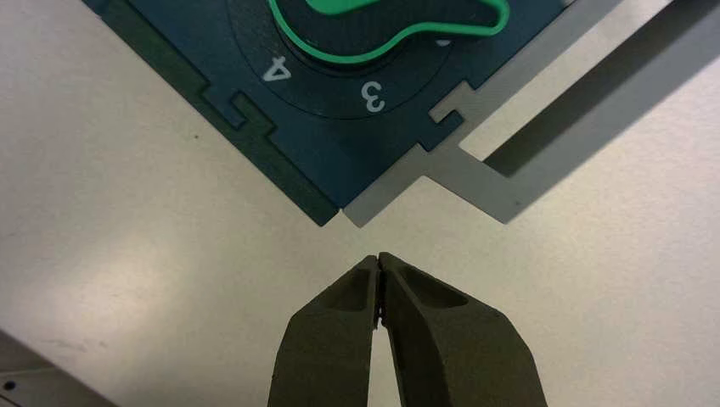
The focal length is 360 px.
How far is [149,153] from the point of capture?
8.39 inches

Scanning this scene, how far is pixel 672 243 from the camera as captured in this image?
23.9cm

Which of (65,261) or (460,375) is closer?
(460,375)

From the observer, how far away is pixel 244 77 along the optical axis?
0.405 ft

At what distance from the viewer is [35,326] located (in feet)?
0.81

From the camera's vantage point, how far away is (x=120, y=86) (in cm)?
20.2

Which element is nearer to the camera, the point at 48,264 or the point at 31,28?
the point at 31,28

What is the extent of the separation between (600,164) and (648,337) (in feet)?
0.47

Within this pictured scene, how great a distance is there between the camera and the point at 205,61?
121 millimetres

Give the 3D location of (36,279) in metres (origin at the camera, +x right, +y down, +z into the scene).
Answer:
(-0.211, 0.051, 0.235)

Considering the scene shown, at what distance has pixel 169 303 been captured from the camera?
243mm

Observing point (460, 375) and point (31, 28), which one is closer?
point (460, 375)

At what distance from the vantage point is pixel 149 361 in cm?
25.6

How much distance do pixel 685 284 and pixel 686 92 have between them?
13.3 centimetres

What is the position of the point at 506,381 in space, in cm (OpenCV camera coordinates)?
(2.9, 3.5, 7.0)

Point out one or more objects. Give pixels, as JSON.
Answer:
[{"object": "green knob", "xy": [382, 38]}, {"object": "grey handle", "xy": [553, 153]}]

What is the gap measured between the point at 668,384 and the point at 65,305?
17.40 inches

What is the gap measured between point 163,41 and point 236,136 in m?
0.04
